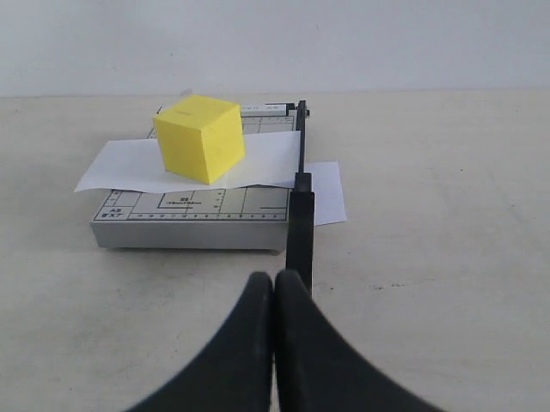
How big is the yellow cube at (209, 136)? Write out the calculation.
Physical span ≈ 8.2 cm
Endpoints: (161, 149), (242, 129)
Apparent span = √((242 − 161)² + (149 − 129)²) = 83 px
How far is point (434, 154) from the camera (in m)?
0.495
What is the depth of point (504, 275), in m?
0.342
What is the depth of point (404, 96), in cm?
63.0
